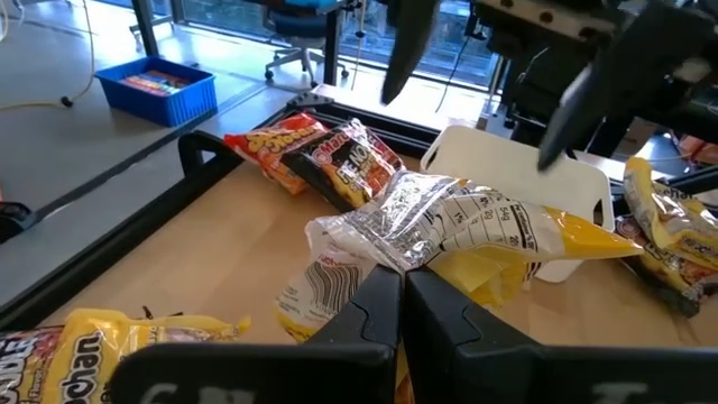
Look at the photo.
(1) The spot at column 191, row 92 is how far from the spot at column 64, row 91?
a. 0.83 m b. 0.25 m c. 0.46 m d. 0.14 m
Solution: a.
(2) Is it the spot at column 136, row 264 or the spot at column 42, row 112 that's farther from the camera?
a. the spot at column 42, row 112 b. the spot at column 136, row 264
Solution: a.
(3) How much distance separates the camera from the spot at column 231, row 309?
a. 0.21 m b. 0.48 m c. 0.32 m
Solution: c.
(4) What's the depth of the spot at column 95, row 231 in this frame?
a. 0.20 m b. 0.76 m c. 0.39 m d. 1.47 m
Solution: d.
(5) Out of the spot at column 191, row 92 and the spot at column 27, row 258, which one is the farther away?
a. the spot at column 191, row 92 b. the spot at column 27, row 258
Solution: a.
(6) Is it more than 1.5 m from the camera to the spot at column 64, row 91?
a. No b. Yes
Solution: b.
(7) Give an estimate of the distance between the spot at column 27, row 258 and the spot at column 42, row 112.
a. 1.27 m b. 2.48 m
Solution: a.
